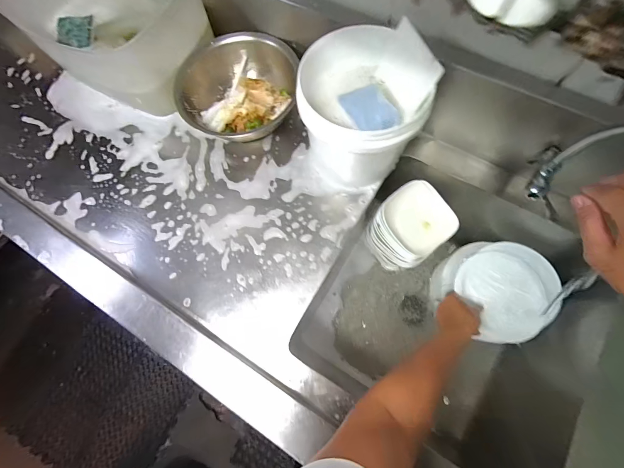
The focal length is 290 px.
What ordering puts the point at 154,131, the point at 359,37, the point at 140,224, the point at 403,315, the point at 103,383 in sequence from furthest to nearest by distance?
the point at 103,383, the point at 403,315, the point at 154,131, the point at 140,224, the point at 359,37

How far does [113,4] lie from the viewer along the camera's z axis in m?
0.65

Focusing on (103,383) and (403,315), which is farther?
(103,383)

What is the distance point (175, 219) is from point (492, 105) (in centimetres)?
71.6

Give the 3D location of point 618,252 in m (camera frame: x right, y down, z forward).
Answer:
(0.290, 0.017, 0.274)

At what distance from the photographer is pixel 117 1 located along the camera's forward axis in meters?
0.65

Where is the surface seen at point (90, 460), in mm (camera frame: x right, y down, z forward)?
(-946, 970, 1235)

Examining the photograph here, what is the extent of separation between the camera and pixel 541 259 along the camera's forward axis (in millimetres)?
633

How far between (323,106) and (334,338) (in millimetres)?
578

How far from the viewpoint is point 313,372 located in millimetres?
523

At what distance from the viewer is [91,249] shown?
598 mm

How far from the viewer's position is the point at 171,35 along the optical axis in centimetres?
60.0

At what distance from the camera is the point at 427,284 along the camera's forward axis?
0.81 metres

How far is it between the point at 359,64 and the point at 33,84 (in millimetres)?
824

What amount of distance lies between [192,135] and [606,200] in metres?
0.72

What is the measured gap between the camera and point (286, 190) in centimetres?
62.5

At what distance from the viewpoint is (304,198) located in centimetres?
61.8

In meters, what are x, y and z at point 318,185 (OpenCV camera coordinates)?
(0.013, -0.105, 0.619)

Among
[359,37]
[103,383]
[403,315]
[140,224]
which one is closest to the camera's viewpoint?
[359,37]

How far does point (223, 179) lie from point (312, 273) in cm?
29.0

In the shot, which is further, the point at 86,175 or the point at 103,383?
the point at 103,383

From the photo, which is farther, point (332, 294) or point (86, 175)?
point (332, 294)

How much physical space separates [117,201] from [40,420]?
1.35m
